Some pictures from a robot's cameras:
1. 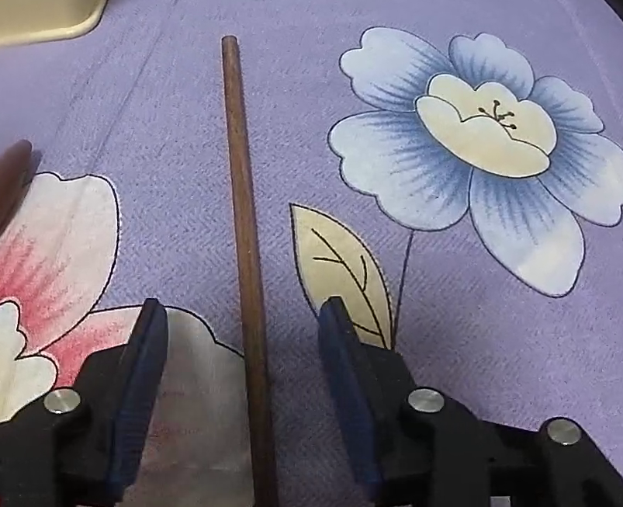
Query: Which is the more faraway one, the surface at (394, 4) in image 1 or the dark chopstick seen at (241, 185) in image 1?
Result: the surface at (394, 4) in image 1
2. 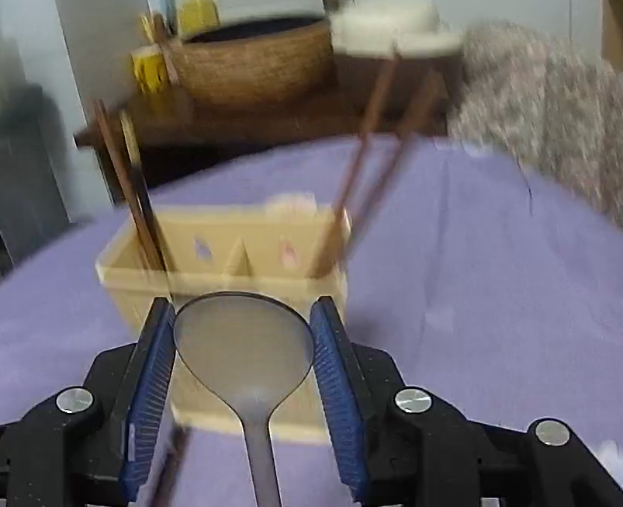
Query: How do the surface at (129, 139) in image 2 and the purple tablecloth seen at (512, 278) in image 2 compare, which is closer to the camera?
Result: the surface at (129, 139) in image 2
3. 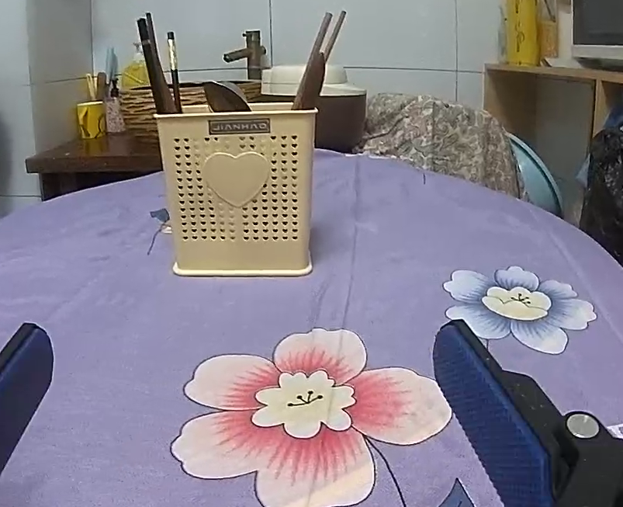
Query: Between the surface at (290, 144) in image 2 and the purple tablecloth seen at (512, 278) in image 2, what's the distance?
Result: 546 mm
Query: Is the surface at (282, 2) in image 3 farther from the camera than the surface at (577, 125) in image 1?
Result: yes
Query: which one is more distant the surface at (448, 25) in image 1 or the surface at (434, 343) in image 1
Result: the surface at (448, 25) in image 1
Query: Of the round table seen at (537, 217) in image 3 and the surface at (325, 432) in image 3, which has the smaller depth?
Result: the surface at (325, 432) in image 3
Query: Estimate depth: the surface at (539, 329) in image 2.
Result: 387 mm
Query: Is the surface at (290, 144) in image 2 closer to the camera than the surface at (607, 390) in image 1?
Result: no
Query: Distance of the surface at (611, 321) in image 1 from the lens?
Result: 145 mm
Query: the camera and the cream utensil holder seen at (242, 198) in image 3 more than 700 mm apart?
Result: no
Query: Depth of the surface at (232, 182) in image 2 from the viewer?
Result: 648 mm
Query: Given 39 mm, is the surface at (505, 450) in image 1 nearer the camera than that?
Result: no
